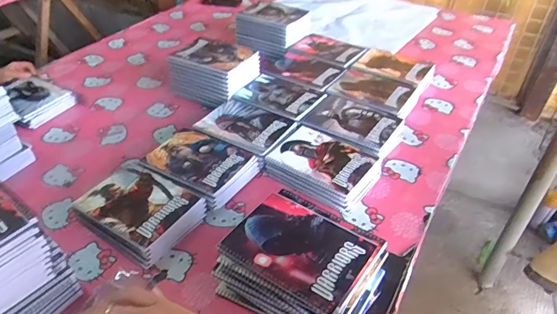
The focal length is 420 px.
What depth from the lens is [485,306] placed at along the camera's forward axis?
1817 mm

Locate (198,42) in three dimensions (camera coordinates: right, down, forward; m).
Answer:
(-0.229, -0.326, 1.202)

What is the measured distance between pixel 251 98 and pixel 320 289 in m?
0.643

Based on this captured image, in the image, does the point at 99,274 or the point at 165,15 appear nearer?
the point at 99,274

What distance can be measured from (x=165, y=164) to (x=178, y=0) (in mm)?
1985

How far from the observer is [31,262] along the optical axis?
21.42 inches

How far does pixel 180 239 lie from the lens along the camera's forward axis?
31.28 inches

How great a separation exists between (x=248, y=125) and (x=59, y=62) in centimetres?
74.3

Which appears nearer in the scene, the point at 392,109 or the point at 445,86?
the point at 392,109

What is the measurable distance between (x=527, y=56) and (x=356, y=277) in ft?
6.541

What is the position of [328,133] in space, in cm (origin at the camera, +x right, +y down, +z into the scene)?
(11.7, -5.4, 99.5)

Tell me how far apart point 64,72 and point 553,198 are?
7.473 feet

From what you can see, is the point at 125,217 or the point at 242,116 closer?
the point at 125,217

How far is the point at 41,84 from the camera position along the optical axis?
1.157 m

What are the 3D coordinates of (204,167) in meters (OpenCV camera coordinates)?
(-0.156, 0.023, 0.879)

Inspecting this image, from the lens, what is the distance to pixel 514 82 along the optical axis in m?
2.213

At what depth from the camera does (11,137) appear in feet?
2.946

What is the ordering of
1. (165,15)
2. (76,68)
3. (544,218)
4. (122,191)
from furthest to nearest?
(544,218)
(165,15)
(76,68)
(122,191)

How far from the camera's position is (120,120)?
111.0 centimetres

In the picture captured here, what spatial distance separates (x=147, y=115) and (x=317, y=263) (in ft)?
2.355

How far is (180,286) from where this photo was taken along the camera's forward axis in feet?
2.329

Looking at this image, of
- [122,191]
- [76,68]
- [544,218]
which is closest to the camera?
[122,191]

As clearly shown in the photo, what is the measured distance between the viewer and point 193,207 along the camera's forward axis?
0.809 meters
